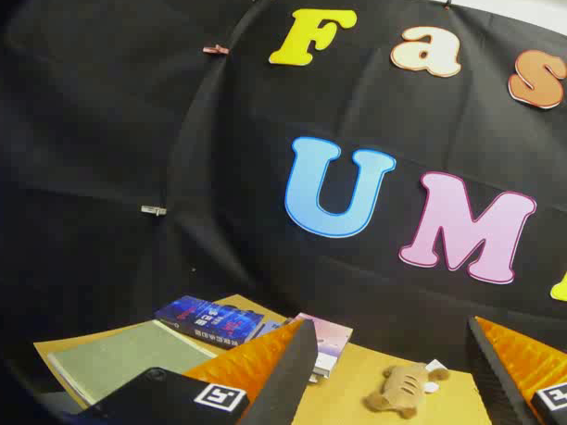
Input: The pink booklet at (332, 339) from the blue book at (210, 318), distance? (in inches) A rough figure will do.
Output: About 13 inches apart.
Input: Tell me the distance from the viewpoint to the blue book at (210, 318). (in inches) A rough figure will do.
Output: About 31 inches from the camera.
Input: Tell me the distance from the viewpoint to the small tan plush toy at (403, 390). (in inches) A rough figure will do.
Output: I'd estimate 21 inches.
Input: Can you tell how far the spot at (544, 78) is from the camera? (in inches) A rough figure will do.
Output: 25 inches or so.
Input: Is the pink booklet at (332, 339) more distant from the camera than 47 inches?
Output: nope
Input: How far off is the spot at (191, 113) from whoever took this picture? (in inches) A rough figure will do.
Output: 48 inches, roughly.
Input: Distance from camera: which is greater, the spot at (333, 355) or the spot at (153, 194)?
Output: The spot at (153, 194) is further away.
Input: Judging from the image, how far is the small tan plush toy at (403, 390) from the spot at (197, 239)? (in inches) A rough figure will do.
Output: ~39 inches
